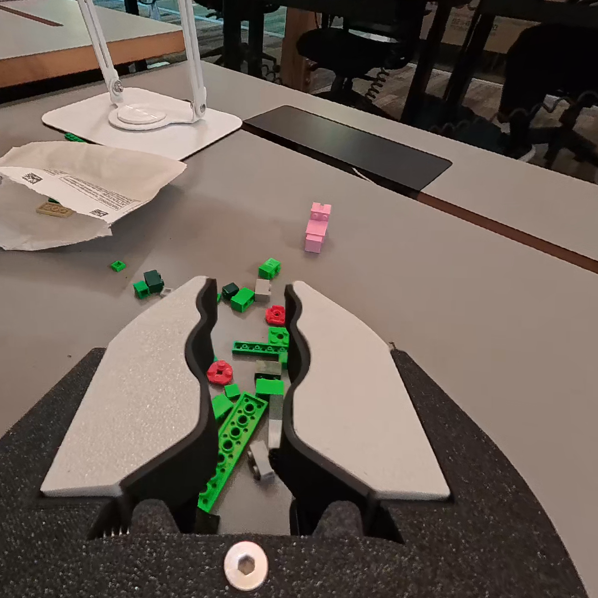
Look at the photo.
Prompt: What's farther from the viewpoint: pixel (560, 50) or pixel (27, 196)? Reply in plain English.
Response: I think pixel (560, 50).

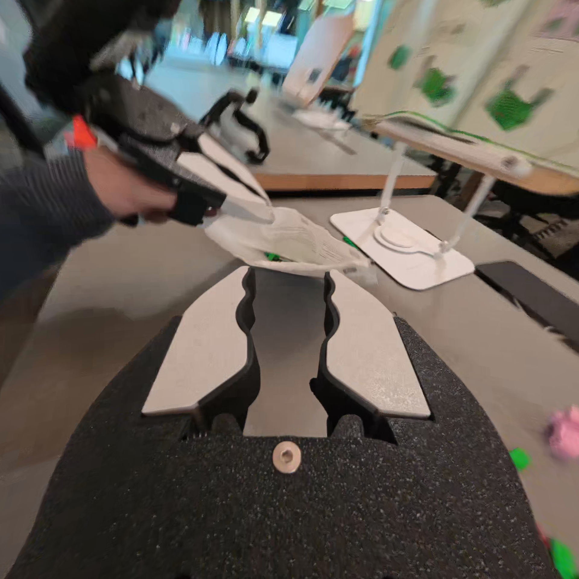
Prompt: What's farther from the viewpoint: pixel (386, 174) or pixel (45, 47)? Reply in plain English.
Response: I think pixel (386, 174).

